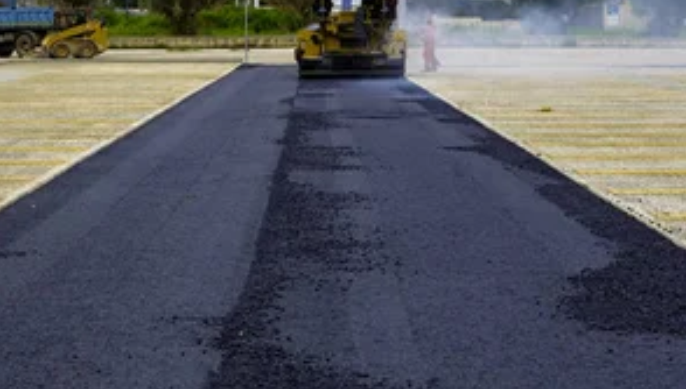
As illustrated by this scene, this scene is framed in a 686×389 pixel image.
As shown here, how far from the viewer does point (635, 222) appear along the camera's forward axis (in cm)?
1181

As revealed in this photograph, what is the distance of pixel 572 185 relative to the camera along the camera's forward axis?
47.2 feet

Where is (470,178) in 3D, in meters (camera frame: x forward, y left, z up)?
(14.99, -1.30, 0.17)

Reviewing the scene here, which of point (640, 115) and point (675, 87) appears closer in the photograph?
point (640, 115)

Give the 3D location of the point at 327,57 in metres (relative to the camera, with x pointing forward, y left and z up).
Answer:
(37.19, 0.38, 3.49)

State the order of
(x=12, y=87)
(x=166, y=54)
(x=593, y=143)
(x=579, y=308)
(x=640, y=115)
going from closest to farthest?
1. (x=579, y=308)
2. (x=593, y=143)
3. (x=640, y=115)
4. (x=12, y=87)
5. (x=166, y=54)

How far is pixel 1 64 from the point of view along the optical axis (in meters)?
47.3

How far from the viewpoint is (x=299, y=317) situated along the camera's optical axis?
8169 mm

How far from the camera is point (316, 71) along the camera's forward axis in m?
37.6

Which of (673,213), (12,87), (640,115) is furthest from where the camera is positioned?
(12,87)

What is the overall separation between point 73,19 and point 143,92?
22728mm

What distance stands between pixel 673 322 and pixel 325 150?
33.4 ft

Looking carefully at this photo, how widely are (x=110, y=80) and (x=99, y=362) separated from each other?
1207 inches

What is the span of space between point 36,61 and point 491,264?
137ft

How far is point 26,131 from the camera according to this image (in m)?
20.9

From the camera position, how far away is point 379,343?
755 centimetres

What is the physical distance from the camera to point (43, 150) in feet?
59.1

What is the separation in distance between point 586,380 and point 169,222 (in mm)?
5571

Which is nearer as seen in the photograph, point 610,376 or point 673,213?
point 610,376

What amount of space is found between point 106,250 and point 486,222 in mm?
3184

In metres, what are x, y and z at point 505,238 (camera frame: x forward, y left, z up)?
(11.02, -1.21, -0.33)

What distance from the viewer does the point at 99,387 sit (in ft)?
21.8
